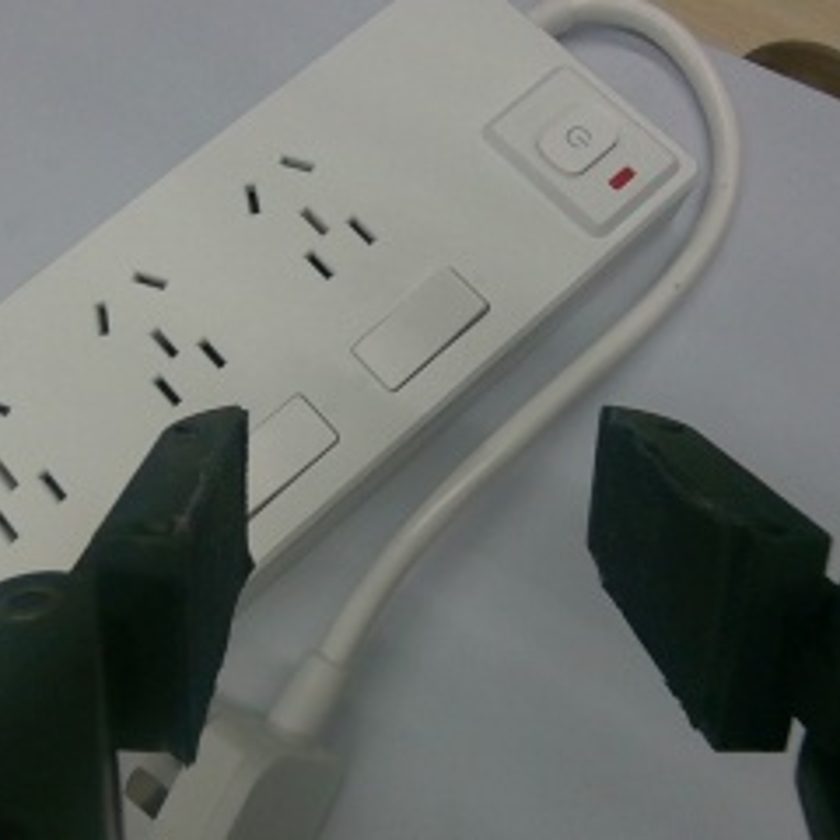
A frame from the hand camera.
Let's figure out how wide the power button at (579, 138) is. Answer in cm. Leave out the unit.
1.3
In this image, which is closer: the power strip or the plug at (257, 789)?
plug
